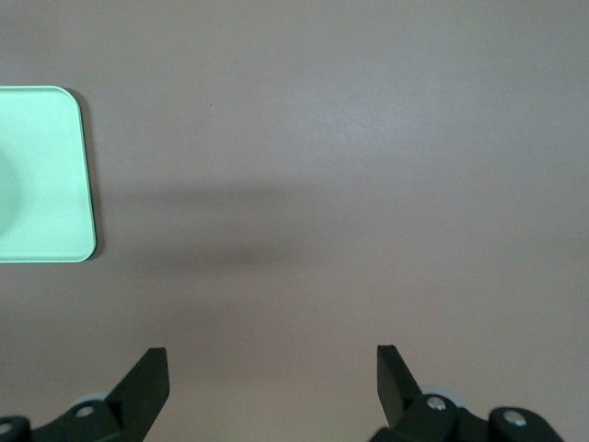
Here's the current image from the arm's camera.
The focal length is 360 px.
Prompt: Next: the spot at <112, 405> or the spot at <510, 189>, which is closer to the camera?
Response: the spot at <112, 405>

Prompt: Give me the range from the camera to the spot at <212, 191>.
Response: 54.6 cm

Prompt: distance camera the spot at <541, 212>
Response: 54.5 cm

Prompt: Please tell me the depth of the spot at <568, 29> as seen from the camera.
Response: 49.3 cm

Prompt: I'd like the distance from the camera to the spot at <327, 77>.
Response: 51.1 cm

Prompt: I want to know how far the spot at <98, 187> is from the camera.
Response: 54.8 cm

